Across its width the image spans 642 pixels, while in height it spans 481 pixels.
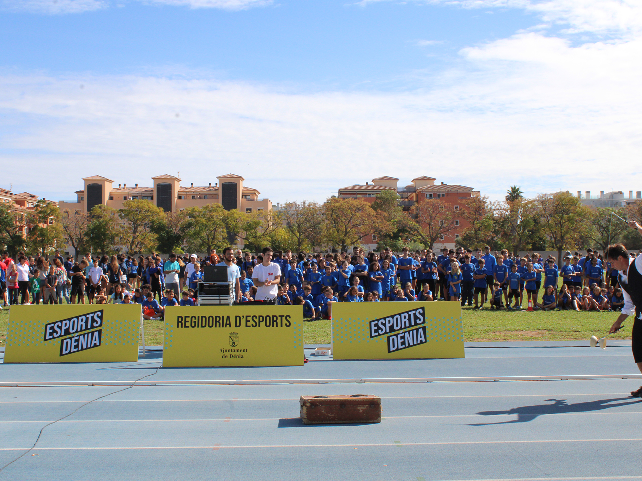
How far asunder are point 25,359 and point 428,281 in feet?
39.5

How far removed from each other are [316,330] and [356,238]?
5930 centimetres

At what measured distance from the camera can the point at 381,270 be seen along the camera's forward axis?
1592 centimetres

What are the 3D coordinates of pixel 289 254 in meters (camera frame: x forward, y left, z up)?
(17.31, 1.09, -0.49)

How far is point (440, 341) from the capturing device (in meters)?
9.03

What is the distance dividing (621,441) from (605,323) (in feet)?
31.3

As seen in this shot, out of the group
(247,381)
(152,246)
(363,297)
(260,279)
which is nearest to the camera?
(247,381)

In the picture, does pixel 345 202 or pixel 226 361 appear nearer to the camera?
pixel 226 361

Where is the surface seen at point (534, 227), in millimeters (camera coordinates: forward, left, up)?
(65543, -28053, 1711)

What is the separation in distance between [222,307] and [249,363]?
1.06 m

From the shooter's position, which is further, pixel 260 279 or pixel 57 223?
pixel 57 223

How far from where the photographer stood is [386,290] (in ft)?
52.2

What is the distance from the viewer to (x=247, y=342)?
8555mm

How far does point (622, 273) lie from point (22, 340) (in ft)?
31.3

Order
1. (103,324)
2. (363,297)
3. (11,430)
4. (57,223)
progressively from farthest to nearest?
(57,223) → (363,297) → (103,324) → (11,430)

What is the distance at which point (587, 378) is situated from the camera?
7.29m

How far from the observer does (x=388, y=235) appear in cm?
7457

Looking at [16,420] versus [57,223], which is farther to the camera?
[57,223]

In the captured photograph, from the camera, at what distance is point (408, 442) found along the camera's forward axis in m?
4.79

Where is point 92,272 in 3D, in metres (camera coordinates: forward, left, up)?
(17.00, 7.70, -1.08)

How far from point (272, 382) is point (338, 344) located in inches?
78.2

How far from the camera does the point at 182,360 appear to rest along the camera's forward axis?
8474 mm

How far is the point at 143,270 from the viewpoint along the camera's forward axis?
61.7 ft
